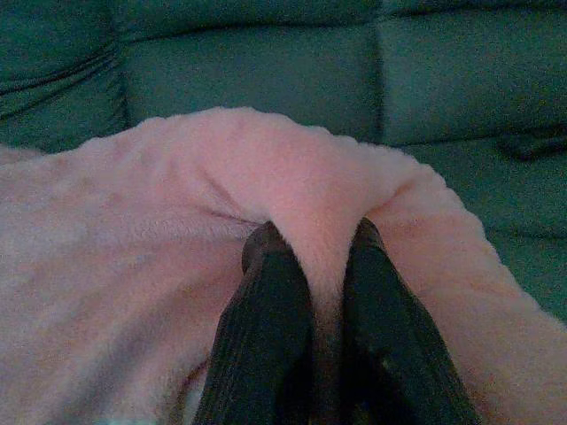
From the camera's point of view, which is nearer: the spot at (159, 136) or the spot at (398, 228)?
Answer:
the spot at (398, 228)
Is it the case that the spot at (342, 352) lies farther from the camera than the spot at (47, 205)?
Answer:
no
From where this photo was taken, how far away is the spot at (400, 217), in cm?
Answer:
approximately 11.2 cm
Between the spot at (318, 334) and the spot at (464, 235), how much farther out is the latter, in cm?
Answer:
approximately 4.6 cm
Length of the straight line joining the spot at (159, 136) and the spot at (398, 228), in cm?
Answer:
approximately 9.1 cm
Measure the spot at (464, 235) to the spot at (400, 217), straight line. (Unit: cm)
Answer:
approximately 2.1 cm
